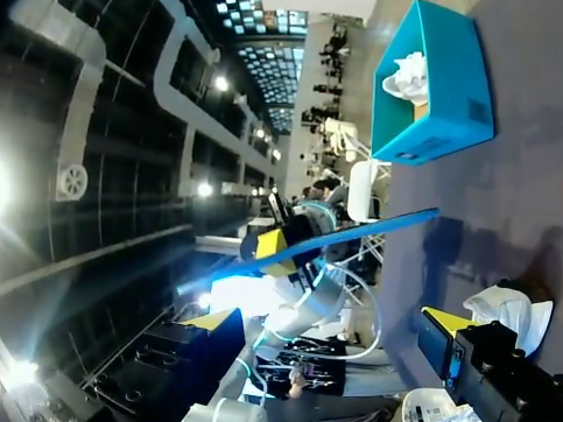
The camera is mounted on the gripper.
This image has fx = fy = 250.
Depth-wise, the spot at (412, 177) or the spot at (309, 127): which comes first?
the spot at (412, 177)
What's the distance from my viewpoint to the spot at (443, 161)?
48 cm
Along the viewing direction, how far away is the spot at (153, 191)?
500 cm
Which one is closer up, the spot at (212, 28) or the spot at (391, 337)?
the spot at (391, 337)
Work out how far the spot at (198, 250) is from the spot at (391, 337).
648 cm
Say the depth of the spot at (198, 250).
656 cm
